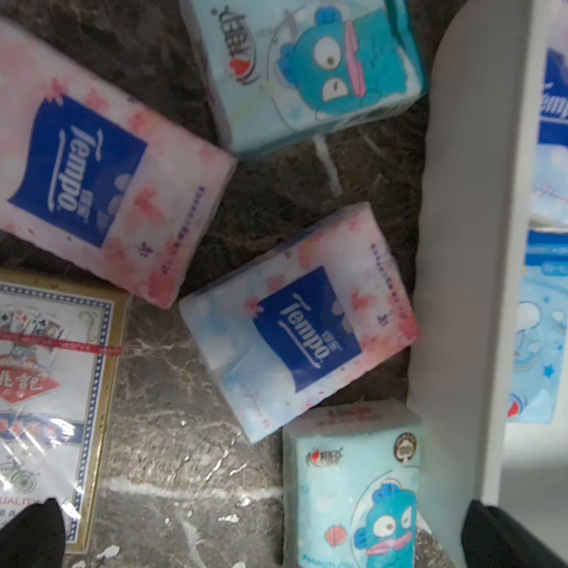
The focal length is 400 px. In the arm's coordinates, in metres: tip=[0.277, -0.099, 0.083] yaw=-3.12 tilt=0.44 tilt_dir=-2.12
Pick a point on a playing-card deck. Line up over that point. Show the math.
Playing-card deck: pixel (4, 404)
Where the gripper would land: (230, 413)
Error right in the picture ≈ -0.075 m
Error up in the picture ≈ 0.016 m
Picture right, in the arm's axes = (cos(yaw), sin(yaw)) = (cos(-3.12), sin(-3.12)) = (-1.000, -0.022)
Picture up, in the arm's axes = (-sin(yaw), cos(yaw)) = (0.022, -1.000)
Move = error right × picture right + error up × picture up = -0.075 × (-1.000, -0.022) + 0.016 × (0.022, -1.000) = (0.075, -0.014) m
Goal = tip + move = (0.277, -0.099) + (0.075, -0.014) = (0.352, -0.113) m
Length of the move = √(0.075² + (-0.014)²) = 0.076 m
Lined up already (within 0.02 m)? 0.076 ≥ 0.02, so no
